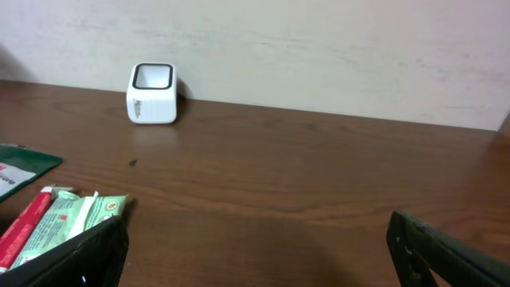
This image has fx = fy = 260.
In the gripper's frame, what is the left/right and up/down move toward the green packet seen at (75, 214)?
Left by 7.3 inches / down by 4.2 inches
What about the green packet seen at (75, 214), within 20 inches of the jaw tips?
Yes
